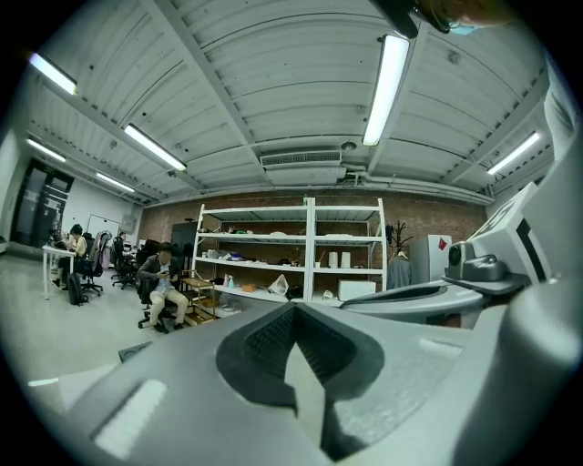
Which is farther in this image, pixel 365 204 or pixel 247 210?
pixel 365 204

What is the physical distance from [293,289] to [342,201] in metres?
1.747

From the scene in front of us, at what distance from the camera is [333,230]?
2.301 meters

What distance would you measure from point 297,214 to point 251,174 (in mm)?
1485

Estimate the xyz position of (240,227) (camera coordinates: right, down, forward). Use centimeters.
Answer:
(-106.5, -11.5, 268.0)

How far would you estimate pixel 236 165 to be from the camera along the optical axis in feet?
8.009

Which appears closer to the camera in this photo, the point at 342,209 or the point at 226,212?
the point at 342,209

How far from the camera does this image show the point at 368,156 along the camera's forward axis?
1.964 meters

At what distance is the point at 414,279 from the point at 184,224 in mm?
4375

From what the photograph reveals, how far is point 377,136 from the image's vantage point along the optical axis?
1.176 meters

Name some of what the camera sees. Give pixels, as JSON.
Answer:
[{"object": "seated person", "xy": [164, 284]}]

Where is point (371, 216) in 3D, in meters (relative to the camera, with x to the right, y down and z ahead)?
(1.213, -0.272, 1.951)

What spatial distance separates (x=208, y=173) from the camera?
2.668 metres

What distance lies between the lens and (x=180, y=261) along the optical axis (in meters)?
2.296

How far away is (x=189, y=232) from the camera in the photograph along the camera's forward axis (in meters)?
2.427

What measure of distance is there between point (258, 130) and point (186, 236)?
242.2 centimetres

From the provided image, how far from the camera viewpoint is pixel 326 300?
1595 mm

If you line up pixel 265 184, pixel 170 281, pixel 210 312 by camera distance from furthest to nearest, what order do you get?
pixel 265 184 → pixel 210 312 → pixel 170 281
